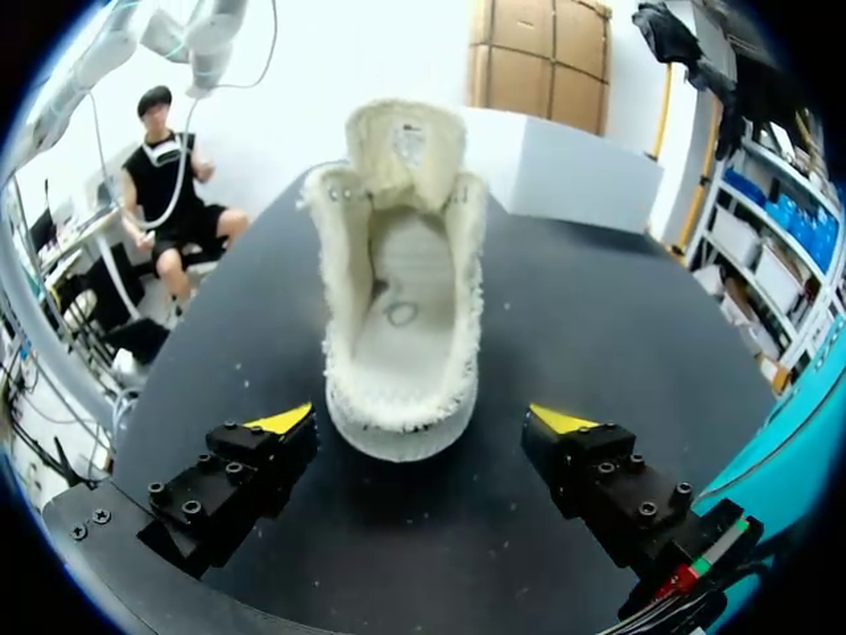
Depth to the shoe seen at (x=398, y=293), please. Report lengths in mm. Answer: Somewhere near 197 mm.
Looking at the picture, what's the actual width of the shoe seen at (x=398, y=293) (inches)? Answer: Roughly 2.9 in.
